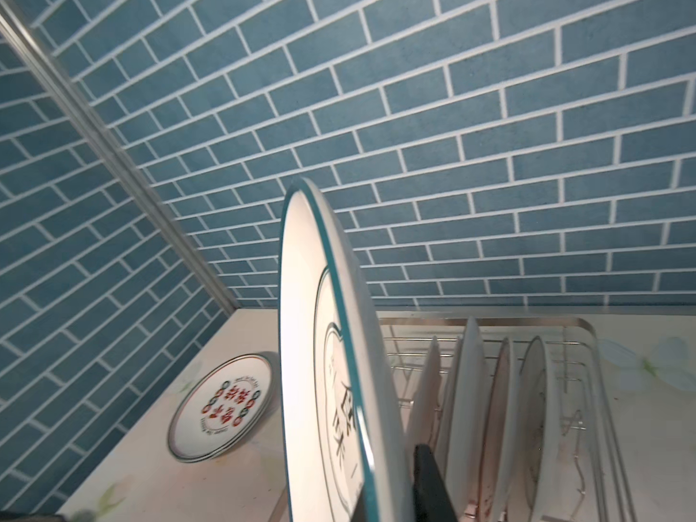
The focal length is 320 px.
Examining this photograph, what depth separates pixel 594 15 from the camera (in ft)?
1.02

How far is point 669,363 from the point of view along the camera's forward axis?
1.164 ft

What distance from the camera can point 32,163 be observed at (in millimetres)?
703

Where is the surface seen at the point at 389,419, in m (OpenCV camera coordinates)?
(0.009, 0.031, 0.064)

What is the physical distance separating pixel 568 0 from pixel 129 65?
680mm

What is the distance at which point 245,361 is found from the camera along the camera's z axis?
2.311ft

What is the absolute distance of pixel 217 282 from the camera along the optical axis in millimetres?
947

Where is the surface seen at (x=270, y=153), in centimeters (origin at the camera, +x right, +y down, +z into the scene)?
(-13.1, -17.6, 61.3)

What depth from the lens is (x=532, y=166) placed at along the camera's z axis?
0.42 m

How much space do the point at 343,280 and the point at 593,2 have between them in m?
0.43

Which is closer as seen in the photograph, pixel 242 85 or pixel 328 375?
pixel 328 375

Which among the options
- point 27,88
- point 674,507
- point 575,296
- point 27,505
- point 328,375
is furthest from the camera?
point 27,88

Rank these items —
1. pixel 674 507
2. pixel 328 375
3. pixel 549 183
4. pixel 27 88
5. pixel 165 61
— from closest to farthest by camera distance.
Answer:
pixel 328 375
pixel 674 507
pixel 549 183
pixel 165 61
pixel 27 88

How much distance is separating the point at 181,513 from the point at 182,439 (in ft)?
0.39

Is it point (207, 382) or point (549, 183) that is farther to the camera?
point (207, 382)

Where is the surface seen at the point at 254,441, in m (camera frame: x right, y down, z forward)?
(-0.153, 0.288, 0.564)

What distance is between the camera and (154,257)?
0.85 meters

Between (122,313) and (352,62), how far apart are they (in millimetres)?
697

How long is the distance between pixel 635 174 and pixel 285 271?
449 millimetres

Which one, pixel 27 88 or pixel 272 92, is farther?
pixel 27 88

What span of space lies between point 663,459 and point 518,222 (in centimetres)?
32.3

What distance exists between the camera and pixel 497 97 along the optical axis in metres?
0.39

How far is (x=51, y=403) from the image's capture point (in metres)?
0.69
